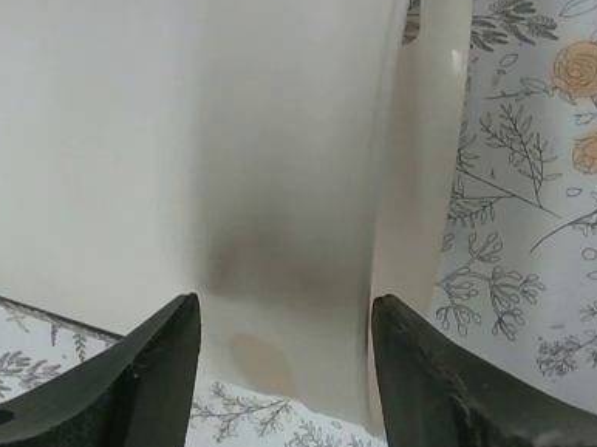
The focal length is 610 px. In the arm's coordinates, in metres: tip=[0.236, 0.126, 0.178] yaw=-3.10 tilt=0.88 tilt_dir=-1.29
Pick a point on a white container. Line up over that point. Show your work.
White container: at (92, 105)
Going straight down, the gripper lands at: (286, 305)
Offset right in the picture: about -0.050 m
Offset up in the picture: about 0.050 m
Picture right, in the arm's axes = (cos(yaw), sin(yaw)) = (cos(-3.10), sin(-3.10)) = (-0.999, -0.042)
Picture up, in the arm's axes = (-sin(yaw), cos(yaw)) = (0.042, -0.999)
Move = offset right * picture right + offset up * picture up = -0.050 * (-0.999, -0.042) + 0.050 * (0.042, -0.999) = (0.052, -0.048) m
Target = tip + move = (0.236, 0.126) + (0.052, -0.048) = (0.288, 0.078) m
Distance to move = sqrt(0.052^2 + (-0.048)^2) = 0.071 m
Already lined up (within 0.02 m)? 0.071 >= 0.02, so no
